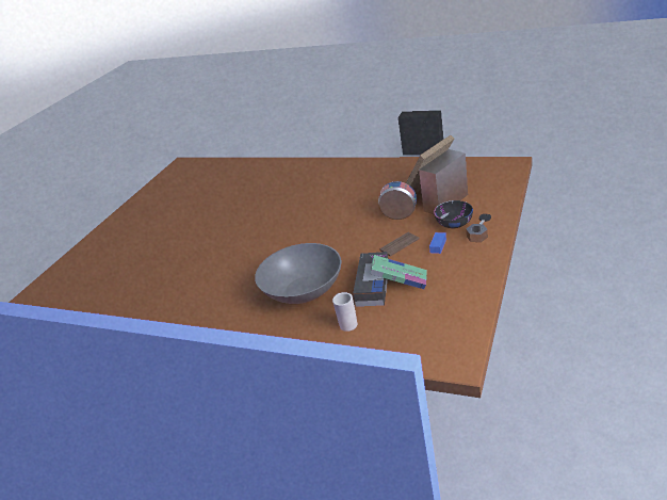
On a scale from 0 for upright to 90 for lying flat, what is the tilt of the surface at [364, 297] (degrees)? 2
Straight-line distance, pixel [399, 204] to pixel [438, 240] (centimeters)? 14.6
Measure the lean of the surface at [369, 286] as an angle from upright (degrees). 89
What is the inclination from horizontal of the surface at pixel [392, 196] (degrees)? 89
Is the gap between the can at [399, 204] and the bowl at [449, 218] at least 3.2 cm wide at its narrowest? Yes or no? yes
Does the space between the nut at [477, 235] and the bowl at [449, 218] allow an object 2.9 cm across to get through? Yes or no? no
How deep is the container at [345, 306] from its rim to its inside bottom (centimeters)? 6.1
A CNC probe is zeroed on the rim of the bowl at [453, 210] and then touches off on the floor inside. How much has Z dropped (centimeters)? 2.8
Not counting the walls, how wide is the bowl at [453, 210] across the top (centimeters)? 8.0
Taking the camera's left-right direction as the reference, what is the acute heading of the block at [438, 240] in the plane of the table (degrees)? 68
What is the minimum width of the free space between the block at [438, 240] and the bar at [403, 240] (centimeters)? 3.6
